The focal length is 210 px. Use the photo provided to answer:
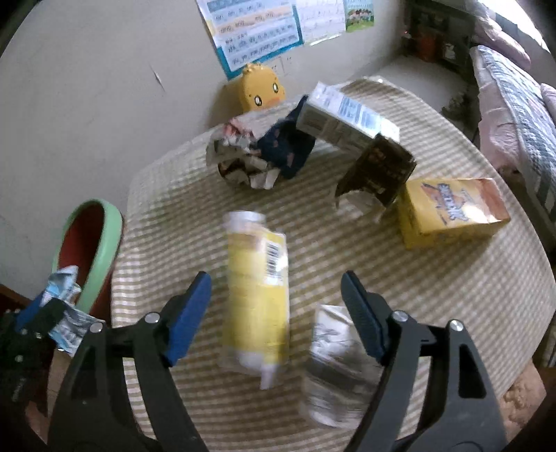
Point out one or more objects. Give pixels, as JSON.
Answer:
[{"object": "yellow carton", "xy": [257, 295]}]

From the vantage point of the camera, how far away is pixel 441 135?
0.713 ft

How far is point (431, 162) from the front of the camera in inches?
7.86

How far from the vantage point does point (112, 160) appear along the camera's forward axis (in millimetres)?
444

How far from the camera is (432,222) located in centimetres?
13.6

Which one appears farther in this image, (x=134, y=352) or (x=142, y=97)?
(x=142, y=97)

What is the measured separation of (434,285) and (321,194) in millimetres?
144

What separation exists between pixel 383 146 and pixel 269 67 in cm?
69.3

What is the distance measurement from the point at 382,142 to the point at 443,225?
88 millimetres

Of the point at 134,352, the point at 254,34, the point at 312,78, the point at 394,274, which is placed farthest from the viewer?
the point at 312,78

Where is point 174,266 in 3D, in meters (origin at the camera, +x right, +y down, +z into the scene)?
(-0.113, 0.053, 0.214)

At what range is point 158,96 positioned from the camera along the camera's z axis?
449 mm

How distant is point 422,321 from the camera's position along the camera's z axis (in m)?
0.131

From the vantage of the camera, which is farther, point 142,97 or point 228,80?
point 228,80

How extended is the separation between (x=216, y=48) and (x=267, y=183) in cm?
56.7

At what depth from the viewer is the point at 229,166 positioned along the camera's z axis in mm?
220

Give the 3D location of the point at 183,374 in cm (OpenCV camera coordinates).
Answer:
(-8.9, 15.1, 15.0)

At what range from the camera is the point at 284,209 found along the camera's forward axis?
0.711 ft
